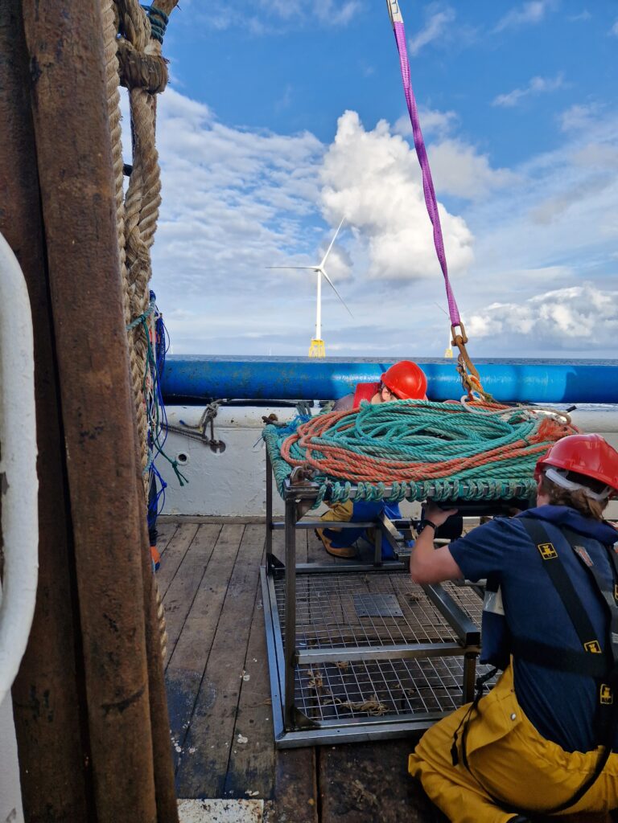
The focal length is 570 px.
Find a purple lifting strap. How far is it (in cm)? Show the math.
Pixel: (423, 167)
Edge pixels: (391, 14), (455, 325)
Span in pixels = sqrt((455 - 391)^2 + (325 - 14)^2) = 318 px
Physical span ≈ 160.4 cm
Distance from the camera = focal length * physical span / span in pixels = 570 * 160.4 / 318 = 287.5 cm
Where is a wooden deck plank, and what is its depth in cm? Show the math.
Pixel: (220, 681)
Edge pixels: (196, 796), (255, 525)
Span in pixels = sqrt((255 - 196)^2 + (796 - 525)^2) = 277 px
Physical span ≈ 105.2 cm
Distance from the camera = focal length * physical span / span in pixels = 570 * 105.2 / 277 = 216.5 cm
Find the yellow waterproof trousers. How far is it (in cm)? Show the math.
Pixel: (336, 517)
Edge pixels: (321, 540), (347, 501)
Span in pixels = sqrt((347 - 321)^2 + (540 - 501)^2) = 47 px
Physical span ≈ 26.5 cm
Distance from the camera = focal length * physical span / span in pixels = 570 * 26.5 / 47 = 321.4 cm
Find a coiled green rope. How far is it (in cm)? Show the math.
Pixel: (417, 450)
Edge pixels: (269, 452), (575, 431)
Span in pixels = sqrt((575 - 269)^2 + (452 - 431)^2) = 307 px
Physical span ≈ 110.5 cm
Distance from the camera = focal length * physical span / span in pixels = 570 * 110.5 / 307 = 205.2 cm
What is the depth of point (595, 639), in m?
1.505
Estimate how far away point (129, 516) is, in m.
1.101
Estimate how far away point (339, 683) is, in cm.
224.5
